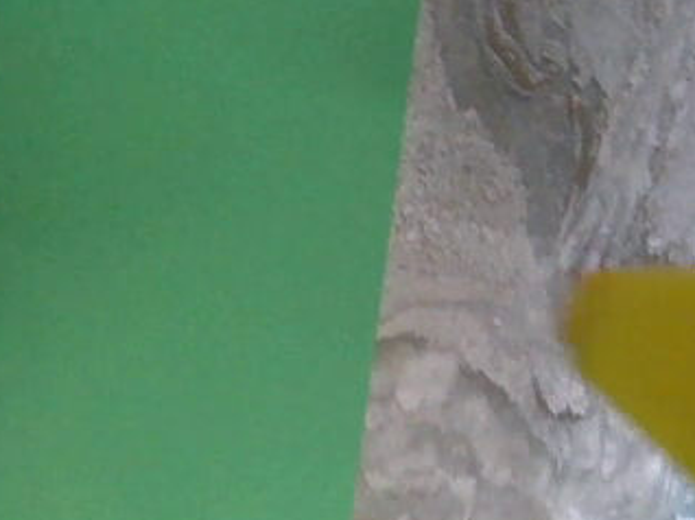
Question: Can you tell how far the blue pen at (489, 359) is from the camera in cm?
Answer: blue pen not visible

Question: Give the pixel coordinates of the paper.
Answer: (186, 219)

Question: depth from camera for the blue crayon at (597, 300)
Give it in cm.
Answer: not in this picture

